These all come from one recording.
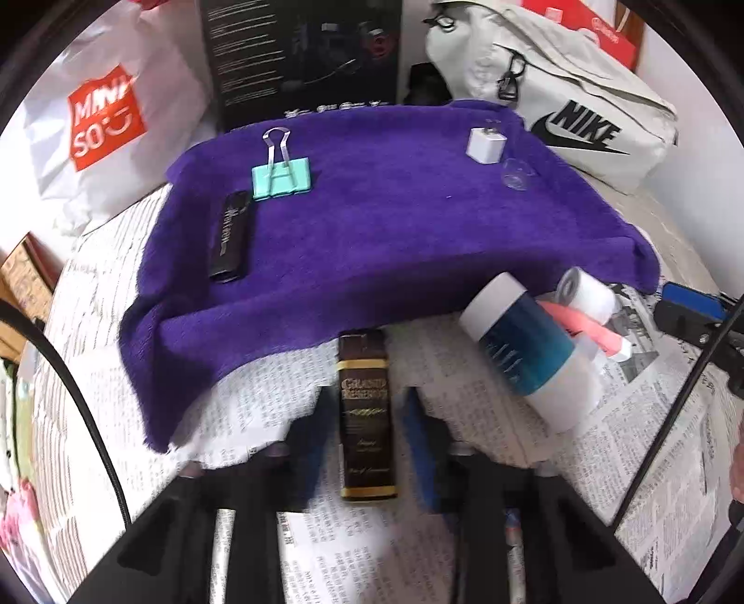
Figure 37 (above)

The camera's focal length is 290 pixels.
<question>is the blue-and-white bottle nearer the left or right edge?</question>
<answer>right</answer>
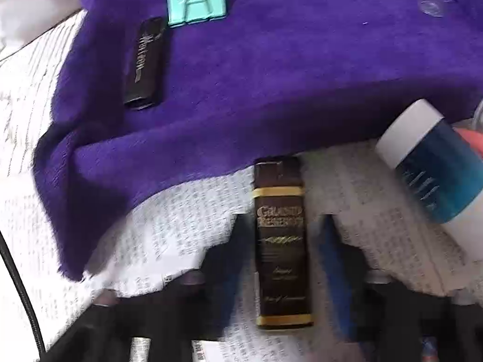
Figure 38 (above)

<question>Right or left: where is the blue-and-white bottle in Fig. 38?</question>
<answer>right</answer>
